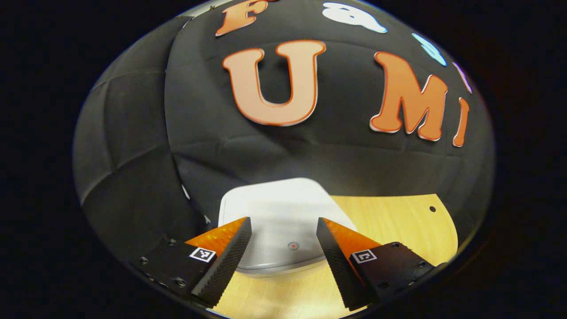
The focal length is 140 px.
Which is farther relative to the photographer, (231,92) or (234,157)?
(234,157)

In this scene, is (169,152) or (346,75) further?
(169,152)

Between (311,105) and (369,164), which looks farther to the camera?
(369,164)

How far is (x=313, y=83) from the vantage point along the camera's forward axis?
32.0 centimetres

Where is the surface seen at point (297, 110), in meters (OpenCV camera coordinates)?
(0.039, -0.165, 0.388)

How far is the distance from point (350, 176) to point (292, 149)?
0.885 ft

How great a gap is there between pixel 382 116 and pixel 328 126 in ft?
0.60

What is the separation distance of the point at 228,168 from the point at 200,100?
359 mm

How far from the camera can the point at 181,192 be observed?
0.61m

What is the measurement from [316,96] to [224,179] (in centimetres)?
57.5

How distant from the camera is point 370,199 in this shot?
1.940 ft

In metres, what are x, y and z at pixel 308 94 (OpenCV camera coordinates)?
(0.068, -0.209, 0.347)

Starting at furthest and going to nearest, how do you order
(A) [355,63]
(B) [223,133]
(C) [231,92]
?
1. (B) [223,133]
2. (C) [231,92]
3. (A) [355,63]

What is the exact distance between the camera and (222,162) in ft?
1.95

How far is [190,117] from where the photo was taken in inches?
18.49

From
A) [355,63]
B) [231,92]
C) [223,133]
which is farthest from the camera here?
[223,133]

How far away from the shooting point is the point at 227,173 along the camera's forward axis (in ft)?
2.06

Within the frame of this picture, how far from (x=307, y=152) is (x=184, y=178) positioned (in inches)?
25.75

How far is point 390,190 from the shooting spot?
0.53 meters

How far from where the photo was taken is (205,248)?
7.5 centimetres

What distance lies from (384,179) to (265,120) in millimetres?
557

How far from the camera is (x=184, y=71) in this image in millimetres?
342

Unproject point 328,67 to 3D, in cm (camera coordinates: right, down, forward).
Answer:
(12.5, -30.0, 30.2)
